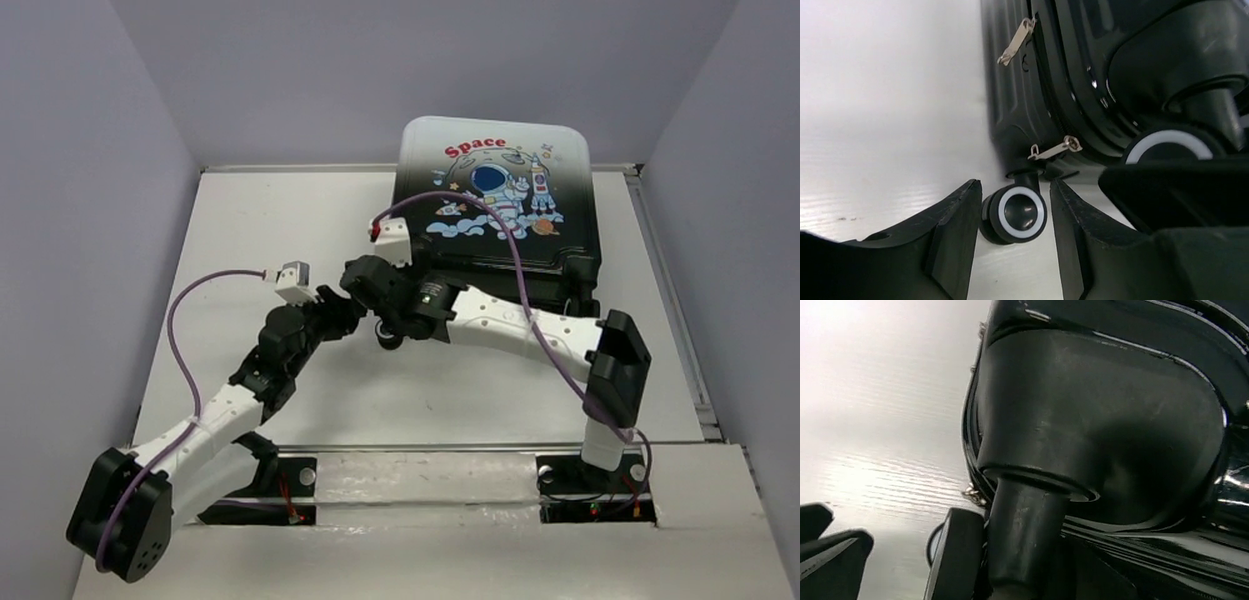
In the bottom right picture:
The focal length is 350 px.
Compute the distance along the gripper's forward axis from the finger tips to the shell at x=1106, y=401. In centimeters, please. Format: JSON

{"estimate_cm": 1.0}

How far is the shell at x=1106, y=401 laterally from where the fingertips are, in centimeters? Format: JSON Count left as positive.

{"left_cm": -4.6}

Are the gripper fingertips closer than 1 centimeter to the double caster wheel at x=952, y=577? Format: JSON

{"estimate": false}

